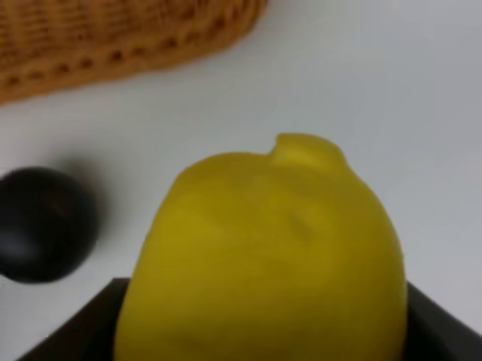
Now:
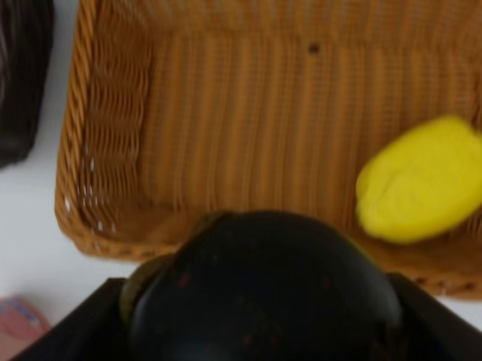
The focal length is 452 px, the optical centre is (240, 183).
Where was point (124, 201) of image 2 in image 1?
out of view
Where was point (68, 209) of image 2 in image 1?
out of view
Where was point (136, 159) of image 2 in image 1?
out of view
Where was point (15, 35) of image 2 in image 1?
out of view
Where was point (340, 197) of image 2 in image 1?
[67, 14]
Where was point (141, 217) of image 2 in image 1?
out of view
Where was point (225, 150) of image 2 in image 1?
out of view
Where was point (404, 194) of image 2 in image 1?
out of view
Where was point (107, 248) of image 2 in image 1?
out of view
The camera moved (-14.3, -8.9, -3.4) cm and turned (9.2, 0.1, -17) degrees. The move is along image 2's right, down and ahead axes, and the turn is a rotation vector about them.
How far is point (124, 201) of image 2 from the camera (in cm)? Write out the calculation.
Same point in image 1: out of view, so can't triangulate
Depth by eye ≈ 31.2 cm
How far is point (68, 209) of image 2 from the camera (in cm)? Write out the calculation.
Same point in image 1: out of view, so can't triangulate
Depth by eye ≈ 27.4 cm
